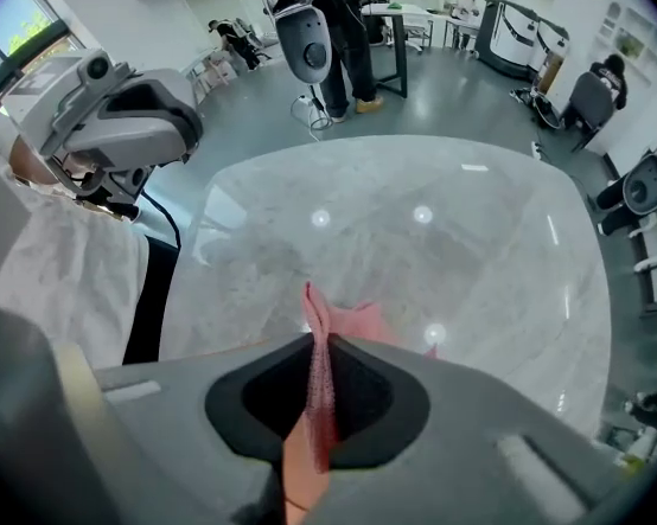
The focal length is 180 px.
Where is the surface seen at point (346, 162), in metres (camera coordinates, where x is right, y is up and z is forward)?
(0.024, 0.126, 0.207)

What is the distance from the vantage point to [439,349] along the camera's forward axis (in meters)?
0.144

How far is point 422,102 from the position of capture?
3.670ft

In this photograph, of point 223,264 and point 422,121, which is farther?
point 422,121

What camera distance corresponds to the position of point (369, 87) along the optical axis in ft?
3.204

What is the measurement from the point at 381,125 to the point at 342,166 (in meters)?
1.377

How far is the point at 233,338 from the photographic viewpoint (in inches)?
7.18

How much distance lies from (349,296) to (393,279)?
45 mm

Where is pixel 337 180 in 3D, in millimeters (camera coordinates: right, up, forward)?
(11, 99, 204)

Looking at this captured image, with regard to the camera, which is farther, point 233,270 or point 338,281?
point 233,270

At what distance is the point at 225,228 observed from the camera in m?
0.222

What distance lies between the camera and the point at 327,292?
0.176 meters

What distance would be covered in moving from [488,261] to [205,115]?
10.818 ft

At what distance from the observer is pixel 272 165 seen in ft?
0.760

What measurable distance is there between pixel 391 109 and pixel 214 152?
5.763 feet

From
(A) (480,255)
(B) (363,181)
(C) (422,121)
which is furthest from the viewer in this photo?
(C) (422,121)

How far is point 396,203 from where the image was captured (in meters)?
0.183

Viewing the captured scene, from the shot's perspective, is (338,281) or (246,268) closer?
(338,281)

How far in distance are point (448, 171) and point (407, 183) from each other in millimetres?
59

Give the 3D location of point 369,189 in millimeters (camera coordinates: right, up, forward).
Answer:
(47, 84, 193)

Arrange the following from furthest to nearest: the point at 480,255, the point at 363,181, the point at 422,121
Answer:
1. the point at 422,121
2. the point at 363,181
3. the point at 480,255

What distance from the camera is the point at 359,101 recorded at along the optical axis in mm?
1116

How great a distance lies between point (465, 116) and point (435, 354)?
1881mm
